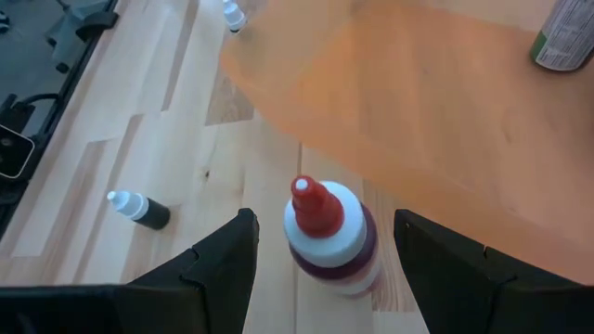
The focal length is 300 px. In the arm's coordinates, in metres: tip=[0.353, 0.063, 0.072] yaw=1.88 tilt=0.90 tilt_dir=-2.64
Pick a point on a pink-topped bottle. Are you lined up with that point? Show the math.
Pink-topped bottle: at (330, 231)
Going straight down, the gripper lands at: (326, 219)
Offset right in the picture ~ 0.003 m
Offset up in the picture ~ -0.009 m
Picture right, in the arm's axes = (cos(yaw), sin(yaw)) = (cos(1.88), sin(1.88)) = (-0.304, 0.953)
Picture up, in the arm's axes = (-sin(yaw), cos(yaw)) = (-0.953, -0.304)
Move = offset right * picture right + offset up * picture up = 0.003 * (-0.304, 0.953) + (-0.009) * (-0.953, -0.304) = (0.008, 0.006) m
Target = tip + move = (0.353, 0.063) + (0.008, 0.006) = (0.361, 0.069) m
Length of the move = sqrt(0.008**2 + 0.006**2) = 0.010 m
Lined up (within 0.02 m)? 0.010 < 0.02, so yes
